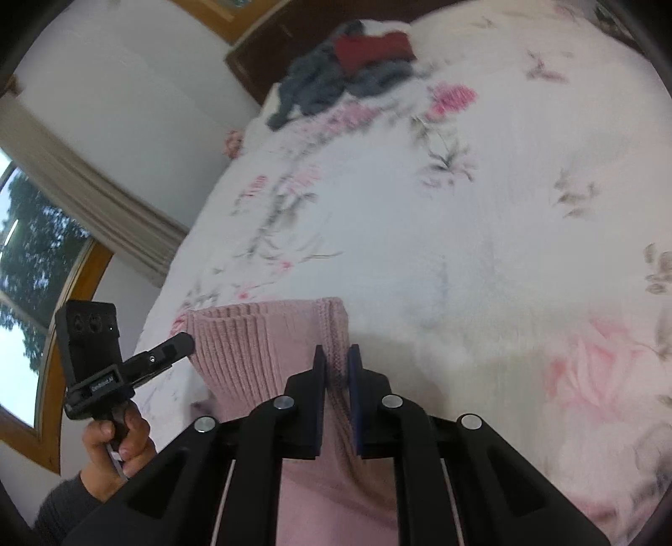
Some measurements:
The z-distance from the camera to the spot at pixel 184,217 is 1338 mm.
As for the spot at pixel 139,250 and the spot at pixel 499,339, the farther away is the spot at pixel 139,250.
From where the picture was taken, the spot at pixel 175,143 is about 1241 mm away.
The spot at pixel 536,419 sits 105 mm from the camera.
